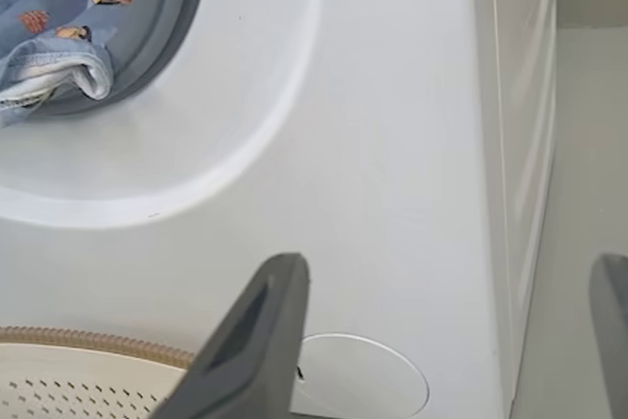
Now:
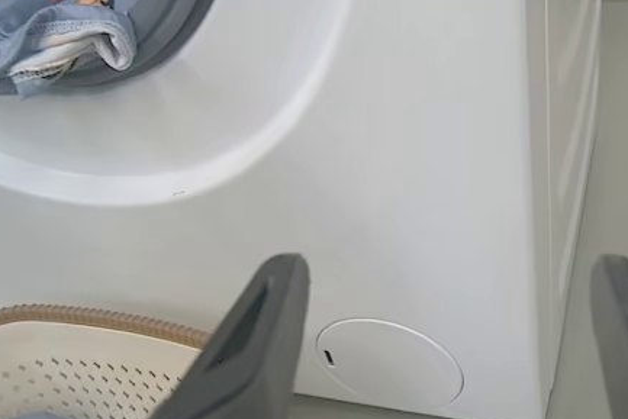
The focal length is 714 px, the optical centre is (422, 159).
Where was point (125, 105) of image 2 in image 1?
[100, 131]
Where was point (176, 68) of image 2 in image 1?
[150, 97]
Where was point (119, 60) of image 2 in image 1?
[97, 89]
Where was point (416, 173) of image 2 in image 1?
[379, 193]
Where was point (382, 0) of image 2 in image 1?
[344, 34]
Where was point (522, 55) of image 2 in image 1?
[473, 84]
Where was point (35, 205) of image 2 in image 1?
[11, 229]
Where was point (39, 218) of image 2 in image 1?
[15, 242]
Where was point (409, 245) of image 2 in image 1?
[373, 262]
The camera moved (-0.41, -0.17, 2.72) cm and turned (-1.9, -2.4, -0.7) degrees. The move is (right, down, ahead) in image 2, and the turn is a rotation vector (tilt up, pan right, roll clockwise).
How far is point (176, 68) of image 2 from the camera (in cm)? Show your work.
Same point in image 1: (150, 97)
Lens distortion: small
With the camera's turn undone = (150, 97) rotated by (1.9, 2.4, 0.7) degrees = (184, 71)
Disparity in x = 184 - 176 = 8 px, too small to triangulate
Depth by eye: about 39.1 cm
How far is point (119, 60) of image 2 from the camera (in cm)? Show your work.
Same point in image 1: (97, 89)
Lens distortion: small
With the camera's turn undone = (97, 89) rotated by (1.9, 2.4, 0.7) degrees = (132, 63)
Disparity in x = 132 - 119 = 13 px
Pixels from centre = 132 - 422 = -290 px
Depth = (focal length * move right - pixels from centre * move ahead) / disparity = (714 * (-0.41) - (-290) * 2.72) / 13 = (-292.74 - (-788.8)) / 13 = 496.06 / 13 = 38.2 cm
